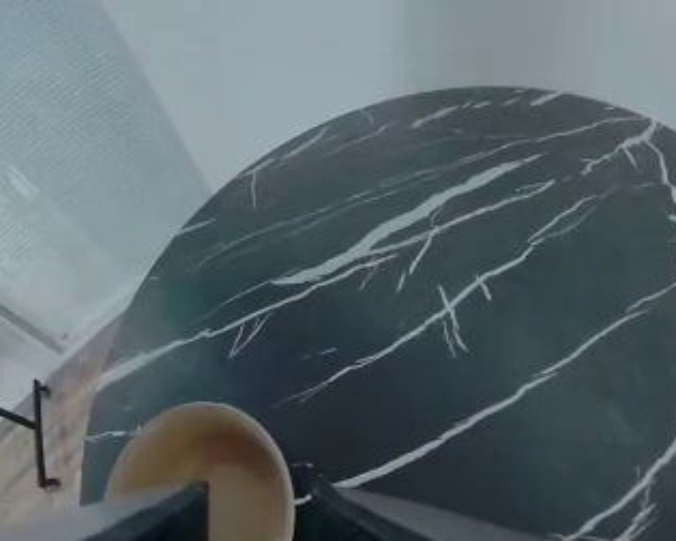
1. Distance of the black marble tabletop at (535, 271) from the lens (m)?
Around 0.242m.
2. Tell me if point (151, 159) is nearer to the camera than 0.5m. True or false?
False.
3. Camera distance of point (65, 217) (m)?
Around 1.021m.
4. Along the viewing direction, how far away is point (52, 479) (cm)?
Around 77.8cm.
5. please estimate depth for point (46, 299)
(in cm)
Around 108.0cm.
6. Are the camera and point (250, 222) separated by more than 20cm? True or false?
True.
